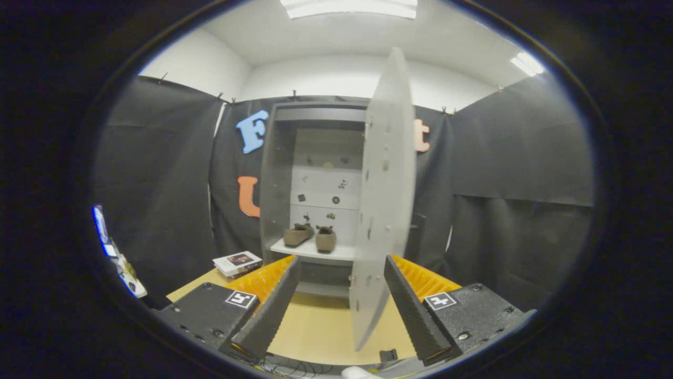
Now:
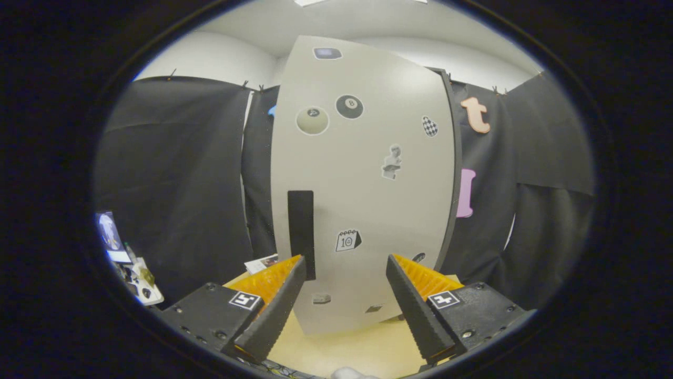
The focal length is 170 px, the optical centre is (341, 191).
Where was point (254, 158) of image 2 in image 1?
[220, 167]
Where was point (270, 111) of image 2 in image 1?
[238, 125]
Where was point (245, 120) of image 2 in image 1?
[215, 131]
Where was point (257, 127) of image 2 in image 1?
[225, 139]
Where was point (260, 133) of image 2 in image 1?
[227, 144]
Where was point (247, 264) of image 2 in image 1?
[215, 261]
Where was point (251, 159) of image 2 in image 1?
[217, 167]
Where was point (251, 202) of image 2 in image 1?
[215, 207]
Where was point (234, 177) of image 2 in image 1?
[202, 183]
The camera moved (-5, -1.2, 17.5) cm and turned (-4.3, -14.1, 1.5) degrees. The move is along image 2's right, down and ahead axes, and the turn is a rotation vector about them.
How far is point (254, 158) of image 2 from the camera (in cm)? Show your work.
Match in image 1: (220, 167)
Lens distortion: too large to triangulate
Estimated depth: about 107.4 cm
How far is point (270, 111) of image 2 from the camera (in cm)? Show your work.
Match in image 1: (238, 125)
Lens distortion: too large to triangulate
Estimated depth: about 107.6 cm
